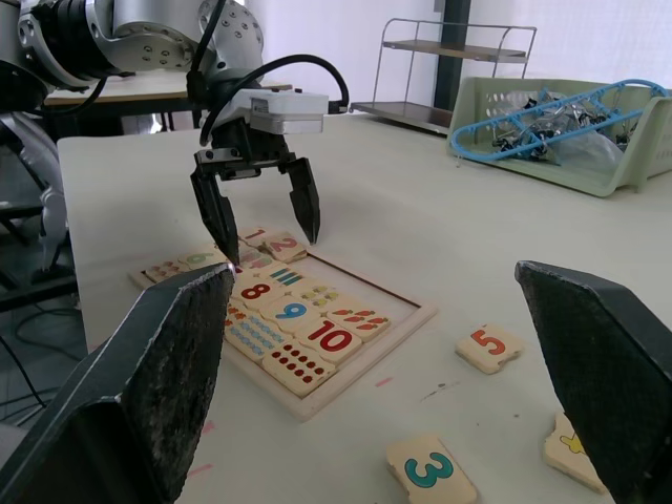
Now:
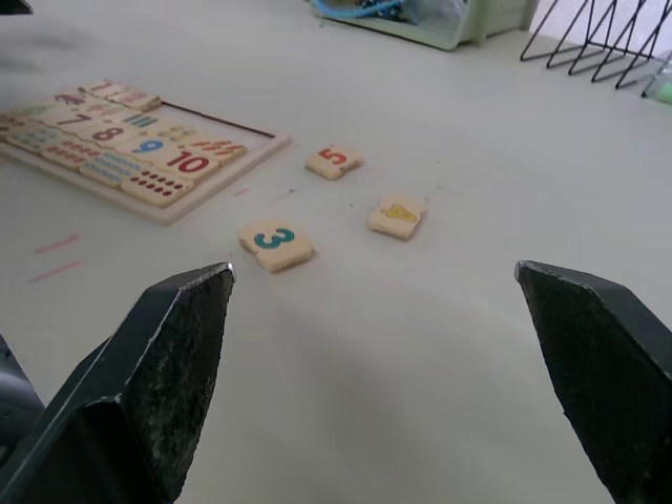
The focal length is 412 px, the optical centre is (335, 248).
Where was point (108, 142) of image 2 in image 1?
[255, 302]
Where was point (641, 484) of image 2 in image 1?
on the gripper
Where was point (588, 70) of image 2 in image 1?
out of view
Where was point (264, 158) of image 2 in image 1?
[409, 334]
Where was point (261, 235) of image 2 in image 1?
[413, 462]
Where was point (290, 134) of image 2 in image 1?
[436, 305]
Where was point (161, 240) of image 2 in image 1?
[298, 443]
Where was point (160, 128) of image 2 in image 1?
[304, 288]
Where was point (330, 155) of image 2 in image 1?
[485, 341]
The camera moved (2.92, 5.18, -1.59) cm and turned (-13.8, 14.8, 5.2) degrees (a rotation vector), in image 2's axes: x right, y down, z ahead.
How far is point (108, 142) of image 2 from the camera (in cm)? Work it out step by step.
Same point in image 1: (255, 302)
Lens distortion: small
Without the rotation = (255, 302) rotated by (13.8, -14.8, -5.2) degrees = (138, 215)
Disparity in y = 215 - 142 = 73 px
Pixels from centre = 215 - 248 = -33 px
Depth = (focal length * move down - pixels from centre * move ahead) / disparity = (412 * 5.18 - (-33) * (-1.59)) / 73 = (2134.16 - 52.47) / 73 = 2081.69 / 73 = 28.5 cm
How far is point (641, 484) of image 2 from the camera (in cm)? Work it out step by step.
Same point in image 1: it moves with the camera, so can't triangulate
Depth ≈ 6.2 cm
